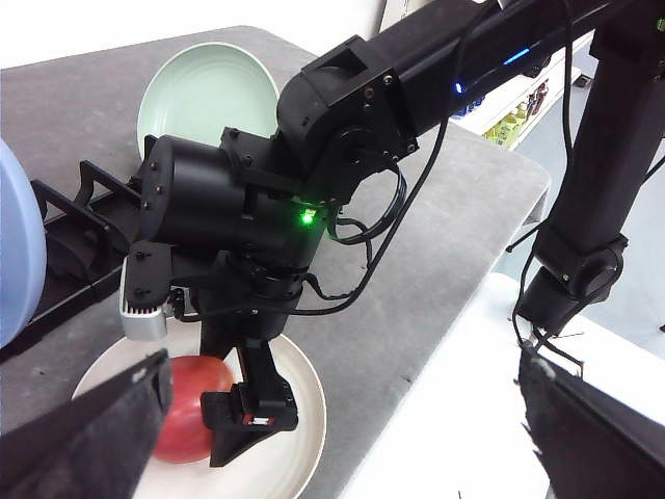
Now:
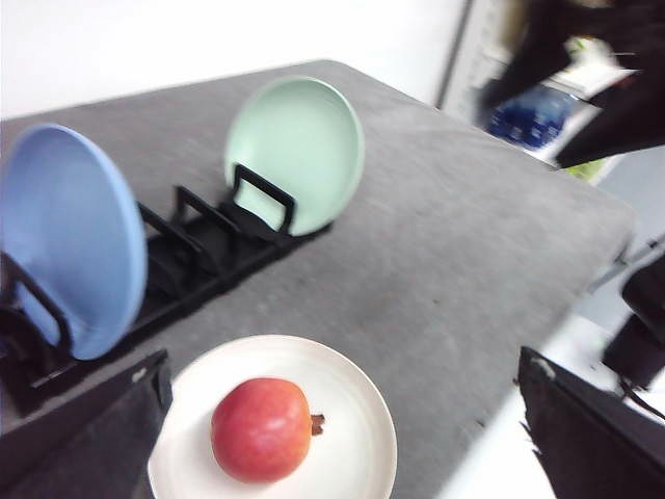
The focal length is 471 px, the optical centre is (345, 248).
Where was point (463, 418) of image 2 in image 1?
[391, 376]
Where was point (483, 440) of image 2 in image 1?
[409, 394]
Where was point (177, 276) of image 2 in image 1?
[86, 257]
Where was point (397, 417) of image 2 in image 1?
[326, 382]
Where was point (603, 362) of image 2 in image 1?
[519, 313]
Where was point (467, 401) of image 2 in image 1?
[393, 361]
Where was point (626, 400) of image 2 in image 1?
[539, 347]
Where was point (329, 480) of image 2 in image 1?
[260, 449]
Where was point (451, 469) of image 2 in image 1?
[379, 425]
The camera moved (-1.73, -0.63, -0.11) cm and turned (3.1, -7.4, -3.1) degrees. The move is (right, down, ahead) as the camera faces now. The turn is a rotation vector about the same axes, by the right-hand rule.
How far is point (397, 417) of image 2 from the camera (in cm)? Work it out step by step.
Same point in image 1: (326, 382)
Lens distortion: small
With the camera's turn undone = (326, 382) rotated by (-3.1, 7.4, 3.1) degrees = (379, 411)
Parallax in x = 379 - 397 = -18 px
Pixels from centre = 379 - 345 = 34 px
Depth = (focal length · move right - pixels from centre · move ahead) / parallax = (471 · (-1.73) - 34 · (-0.11)) / (-18) = (-814.83 - (-3.74)) / (-18) = -811.09 / (-18) = 45.1 cm
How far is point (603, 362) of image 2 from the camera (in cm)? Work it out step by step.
Same point in image 1: (519, 313)
Lens distortion: small
With the camera's turn undone = (519, 313) rotated by (-3.1, 7.4, 3.1) degrees = (589, 356)
Parallax in x = 589 - 603 = -14 px
Pixels from centre = 589 - 345 = 244 px
Depth = (focal length · move right - pixels from centre · move ahead) / parallax = (471 · (-1.73) - 244 · (-0.11)) / (-14) = (-814.83 - (-26.84)) / (-14) = -787.99 / (-14) = 56.3 cm
